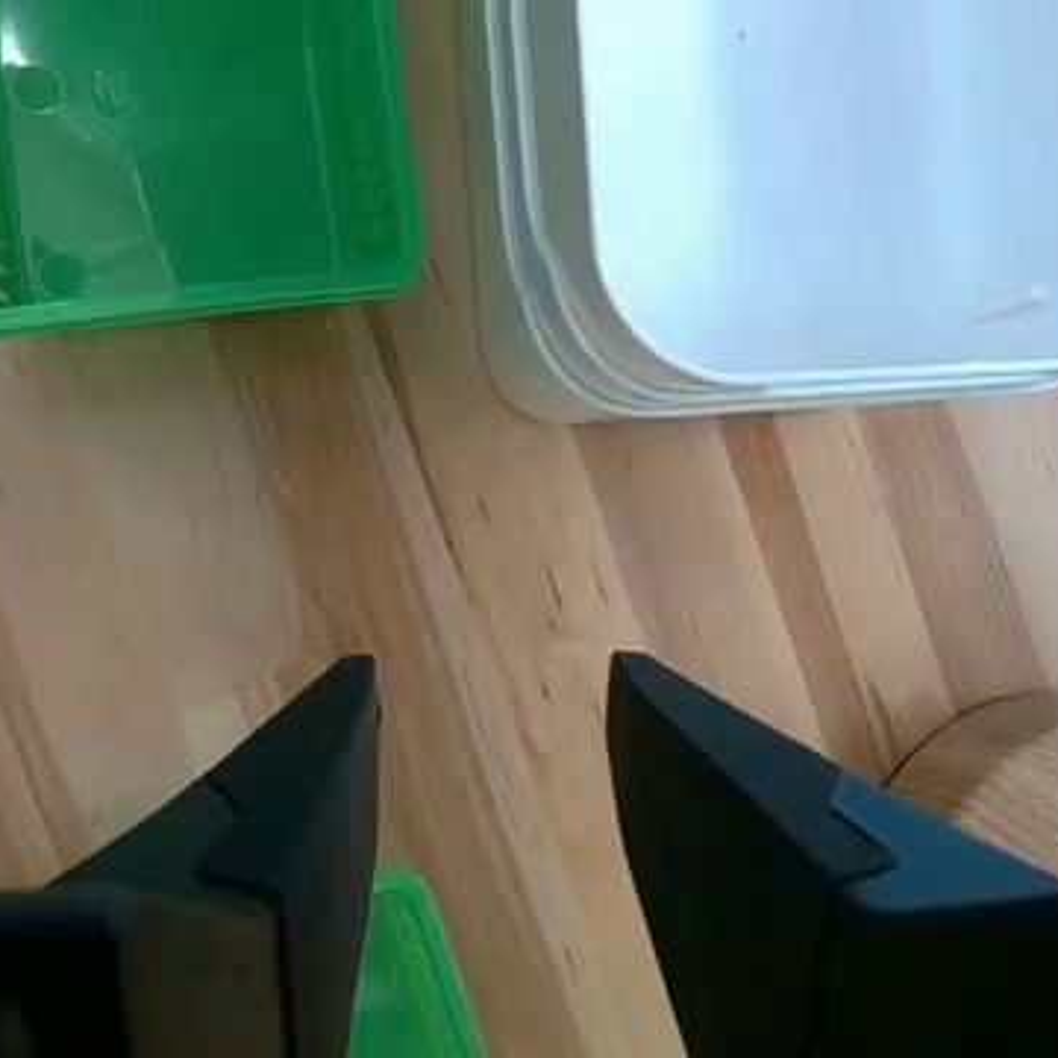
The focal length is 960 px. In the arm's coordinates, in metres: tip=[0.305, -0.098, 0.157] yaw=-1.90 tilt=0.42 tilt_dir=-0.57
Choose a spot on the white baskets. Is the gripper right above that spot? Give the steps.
White baskets: at (839, 192)
Where the gripper would land: (387, 626)
Offset right in the picture ≈ 0.134 m
Offset up in the picture ≈ 0.128 m
Picture right, in the arm's axes = (cos(yaw), sin(yaw)) = (cos(-1.90), sin(-1.90)) = (-0.323, -0.946)
Picture up, in the arm's axes = (-sin(yaw), cos(yaw)) = (0.946, -0.323)
Move = offset right * picture right + offset up * picture up = 0.134 * (-0.323, -0.946) + 0.128 * (0.946, -0.323) = (0.078, -0.168) m
Goal = tip + move = (0.305, -0.098) + (0.078, -0.168) = (0.383, -0.266) m
Distance to move = sqrt(0.078^2 + (-0.168)^2) = 0.185 m
Lined up (within 0.02 m)? 0.185 >= 0.02, so no
